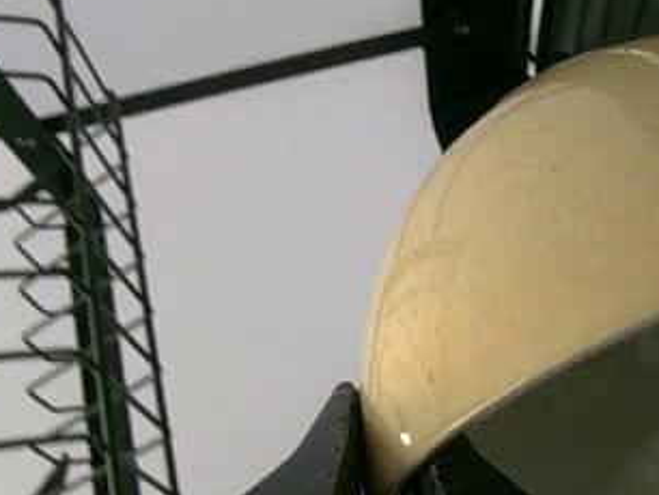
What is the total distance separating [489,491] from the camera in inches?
3.73

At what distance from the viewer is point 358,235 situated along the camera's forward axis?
2.631ft

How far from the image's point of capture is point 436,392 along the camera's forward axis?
0.104 m

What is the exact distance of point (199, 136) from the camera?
33.94 inches

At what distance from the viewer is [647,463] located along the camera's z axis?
0.599 ft

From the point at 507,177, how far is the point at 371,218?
0.700 m

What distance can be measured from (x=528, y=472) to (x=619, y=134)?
97 mm

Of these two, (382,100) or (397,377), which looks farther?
(382,100)

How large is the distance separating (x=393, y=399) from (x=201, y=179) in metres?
0.744

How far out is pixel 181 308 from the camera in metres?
0.785

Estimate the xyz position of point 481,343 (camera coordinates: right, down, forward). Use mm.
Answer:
(18, 11, 98)

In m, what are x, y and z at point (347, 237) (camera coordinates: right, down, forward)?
(0.018, -0.009, 0.802)

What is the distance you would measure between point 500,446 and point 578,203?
8.9 cm

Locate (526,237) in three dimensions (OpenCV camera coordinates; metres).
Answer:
(0.024, -0.001, 0.100)

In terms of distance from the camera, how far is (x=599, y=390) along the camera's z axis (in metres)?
0.183

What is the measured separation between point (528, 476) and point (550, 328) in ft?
0.310

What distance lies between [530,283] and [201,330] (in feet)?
2.279

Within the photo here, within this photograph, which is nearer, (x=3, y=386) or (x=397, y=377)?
(x=397, y=377)

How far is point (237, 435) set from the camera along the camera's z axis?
730 millimetres

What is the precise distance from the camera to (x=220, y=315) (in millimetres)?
778
